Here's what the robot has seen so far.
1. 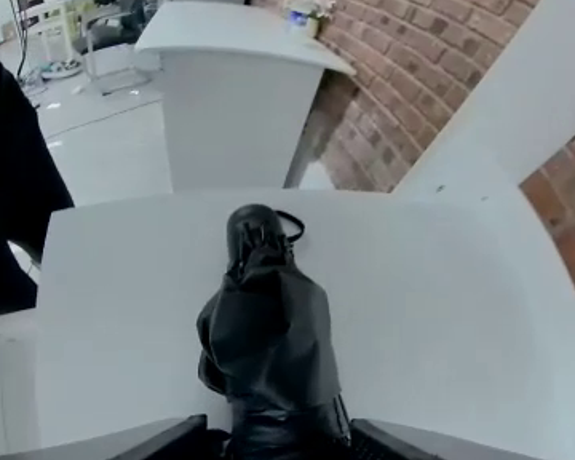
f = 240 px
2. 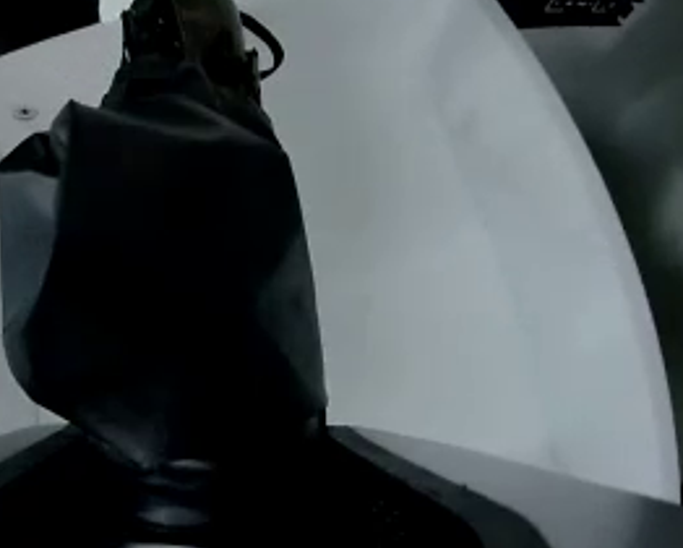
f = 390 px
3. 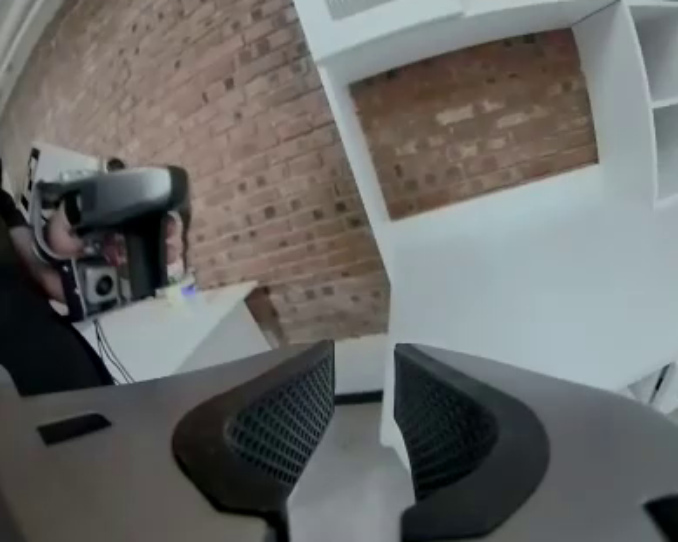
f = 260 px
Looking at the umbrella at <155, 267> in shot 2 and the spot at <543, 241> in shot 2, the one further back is the spot at <543, 241> in shot 2.
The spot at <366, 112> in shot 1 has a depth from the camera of 0.760 m.
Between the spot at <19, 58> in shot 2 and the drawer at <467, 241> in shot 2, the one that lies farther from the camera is the drawer at <467, 241> in shot 2.
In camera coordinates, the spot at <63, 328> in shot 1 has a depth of 0.128 m.
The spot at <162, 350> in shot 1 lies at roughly 0.138 m from the camera.
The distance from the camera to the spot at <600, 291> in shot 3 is 0.343 m.
